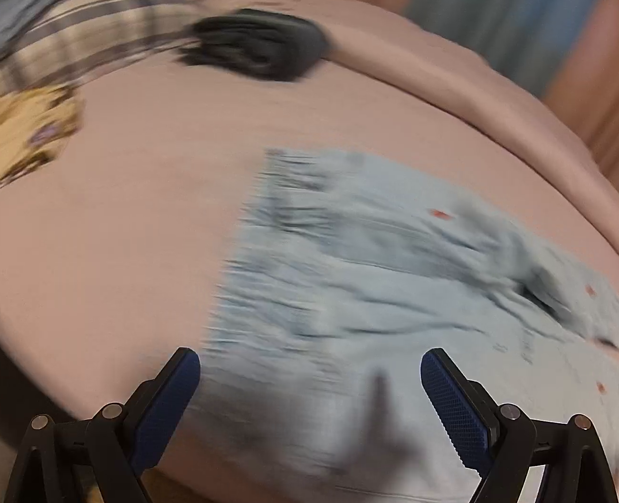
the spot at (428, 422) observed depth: 5.1 inches
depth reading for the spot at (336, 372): 5.5 inches
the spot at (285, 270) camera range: 6.8 inches
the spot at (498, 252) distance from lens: 7.7 inches
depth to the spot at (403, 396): 5.3 inches
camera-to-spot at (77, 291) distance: 5.5 inches
